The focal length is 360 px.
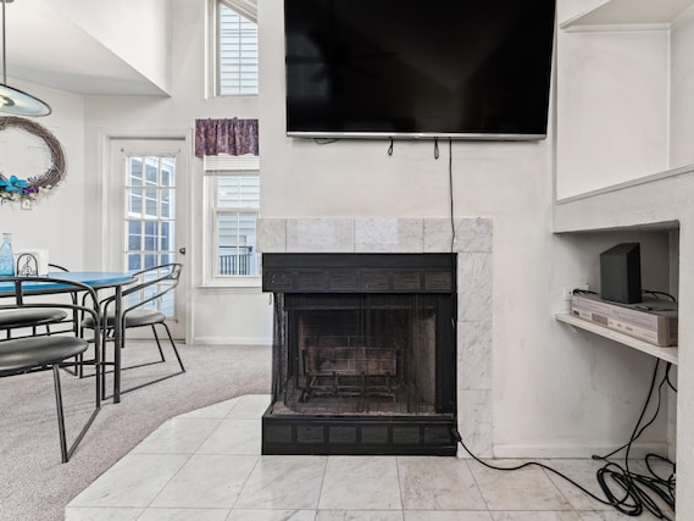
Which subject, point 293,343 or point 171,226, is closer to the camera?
point 293,343

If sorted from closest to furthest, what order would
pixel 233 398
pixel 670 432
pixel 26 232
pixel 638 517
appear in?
pixel 638 517, pixel 670 432, pixel 233 398, pixel 26 232

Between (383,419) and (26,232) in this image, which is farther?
(26,232)

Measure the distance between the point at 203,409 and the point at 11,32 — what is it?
2.97 m

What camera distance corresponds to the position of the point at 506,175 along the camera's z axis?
168 cm

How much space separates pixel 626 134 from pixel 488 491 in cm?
167

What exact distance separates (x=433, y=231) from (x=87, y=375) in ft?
9.41

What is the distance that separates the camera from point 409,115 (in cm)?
163

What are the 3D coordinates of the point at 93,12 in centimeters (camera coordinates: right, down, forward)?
(-185, -181, 275)

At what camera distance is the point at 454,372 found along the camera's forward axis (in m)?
1.69

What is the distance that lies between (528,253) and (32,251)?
283cm

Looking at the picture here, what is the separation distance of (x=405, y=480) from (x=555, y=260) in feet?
3.87

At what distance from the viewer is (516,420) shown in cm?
167

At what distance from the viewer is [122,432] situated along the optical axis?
1989 mm

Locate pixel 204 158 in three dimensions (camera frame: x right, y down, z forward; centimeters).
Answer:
(-141, -102, 369)

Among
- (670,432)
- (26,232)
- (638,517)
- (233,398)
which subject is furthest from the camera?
(26,232)

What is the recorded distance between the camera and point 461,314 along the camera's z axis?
1.66 m

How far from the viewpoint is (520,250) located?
167cm

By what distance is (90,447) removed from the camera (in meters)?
1.84

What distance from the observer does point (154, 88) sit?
3527 mm

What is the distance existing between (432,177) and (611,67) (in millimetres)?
948

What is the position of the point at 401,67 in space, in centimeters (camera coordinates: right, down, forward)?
(25, -85, 160)

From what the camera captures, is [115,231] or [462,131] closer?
[462,131]
